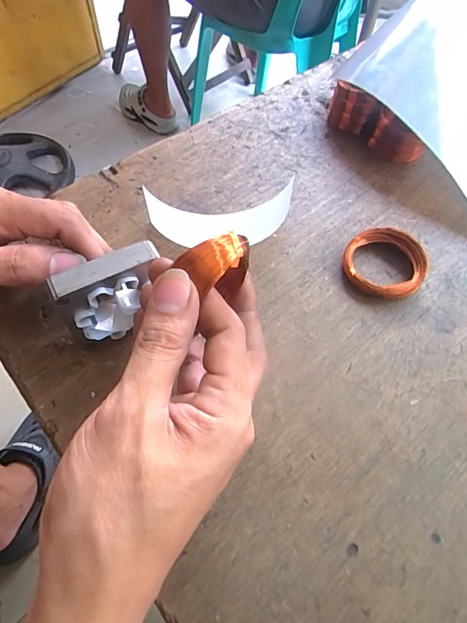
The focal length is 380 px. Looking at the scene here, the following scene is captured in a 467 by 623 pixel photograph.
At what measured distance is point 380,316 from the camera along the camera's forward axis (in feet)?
0.84

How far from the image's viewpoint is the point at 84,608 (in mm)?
121

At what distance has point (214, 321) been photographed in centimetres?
17.0

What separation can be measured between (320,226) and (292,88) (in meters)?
0.19

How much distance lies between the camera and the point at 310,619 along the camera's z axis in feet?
0.56

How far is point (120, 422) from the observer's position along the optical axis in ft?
0.45

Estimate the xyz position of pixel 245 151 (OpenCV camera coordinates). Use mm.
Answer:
(11, -144, 342)

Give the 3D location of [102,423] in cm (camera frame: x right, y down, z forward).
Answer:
(-4.7, 4.0, 13.7)

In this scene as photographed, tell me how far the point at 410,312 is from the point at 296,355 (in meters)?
0.09

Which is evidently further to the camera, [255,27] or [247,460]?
[255,27]

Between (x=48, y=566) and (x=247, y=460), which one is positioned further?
(x=247, y=460)

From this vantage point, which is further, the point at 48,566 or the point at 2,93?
the point at 2,93

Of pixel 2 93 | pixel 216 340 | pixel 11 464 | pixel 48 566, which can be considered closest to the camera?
pixel 48 566

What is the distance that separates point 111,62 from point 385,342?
6.089ft

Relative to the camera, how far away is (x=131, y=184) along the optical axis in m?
0.32

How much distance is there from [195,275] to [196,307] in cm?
1.4

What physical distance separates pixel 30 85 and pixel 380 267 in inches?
66.19

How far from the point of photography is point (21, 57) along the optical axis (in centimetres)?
137.1

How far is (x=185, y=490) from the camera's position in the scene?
0.446 feet

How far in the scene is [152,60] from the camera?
1.29 meters

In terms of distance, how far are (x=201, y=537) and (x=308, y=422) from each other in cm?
8.2

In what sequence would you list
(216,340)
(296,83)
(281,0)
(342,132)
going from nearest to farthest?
(216,340), (342,132), (296,83), (281,0)

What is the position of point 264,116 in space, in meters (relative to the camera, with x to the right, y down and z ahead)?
(0.030, -0.191, 0.371)
